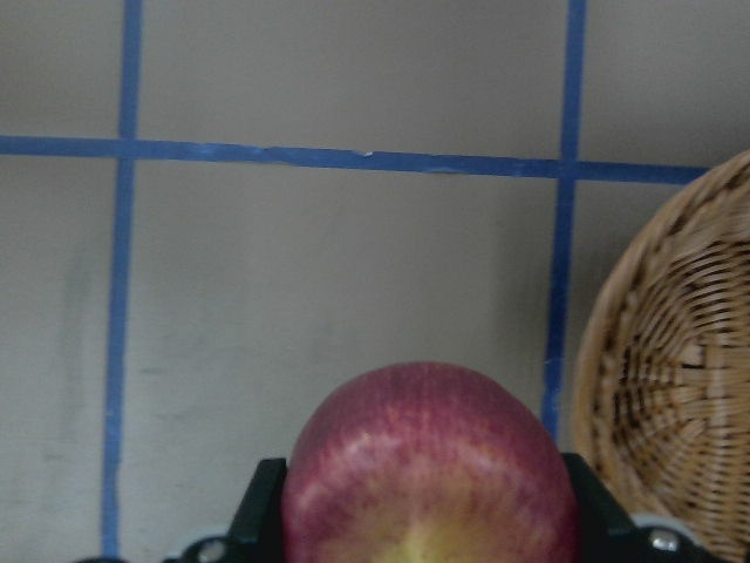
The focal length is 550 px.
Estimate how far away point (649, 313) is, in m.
0.280
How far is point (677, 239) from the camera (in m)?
0.226
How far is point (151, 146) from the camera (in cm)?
29.2
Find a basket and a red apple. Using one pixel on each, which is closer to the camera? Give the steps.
Basket: pixel (660, 421), depth ≈ 28.3 cm
Red apple: pixel (420, 463), depth ≈ 12.5 cm
Depths: 12.5 < 28.3
Answer: red apple
